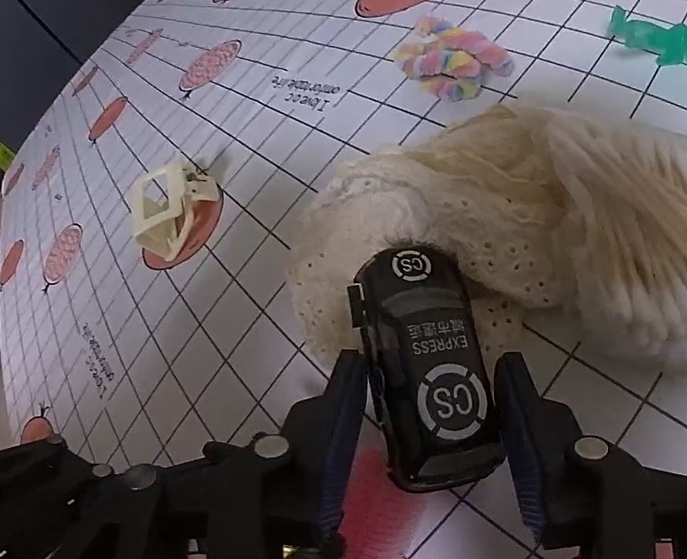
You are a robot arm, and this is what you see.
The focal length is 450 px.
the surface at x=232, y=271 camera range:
0.22 m.
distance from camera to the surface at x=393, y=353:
0.11 m.
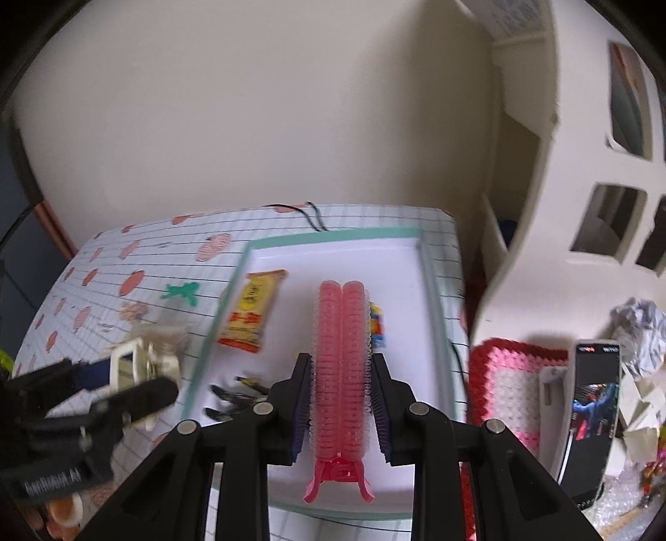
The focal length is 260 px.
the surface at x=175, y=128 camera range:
0.40 m.
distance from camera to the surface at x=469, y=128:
0.31 m.
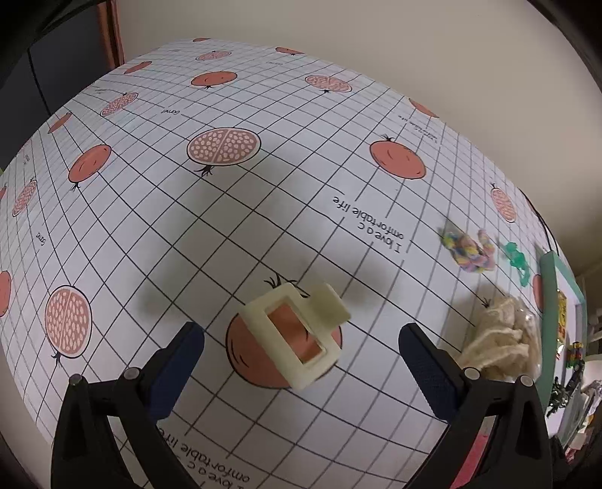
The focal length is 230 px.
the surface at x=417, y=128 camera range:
0.26 m.
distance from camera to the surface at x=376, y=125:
0.24 m.
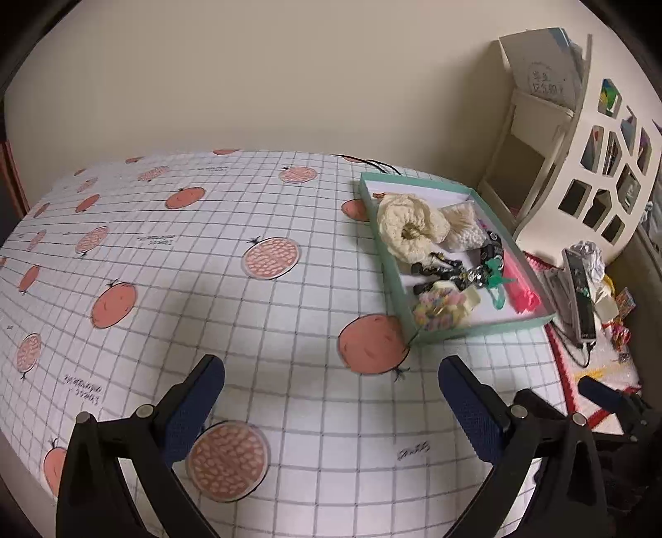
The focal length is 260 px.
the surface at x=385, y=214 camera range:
0.26 m.
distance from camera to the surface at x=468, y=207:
0.31 m.
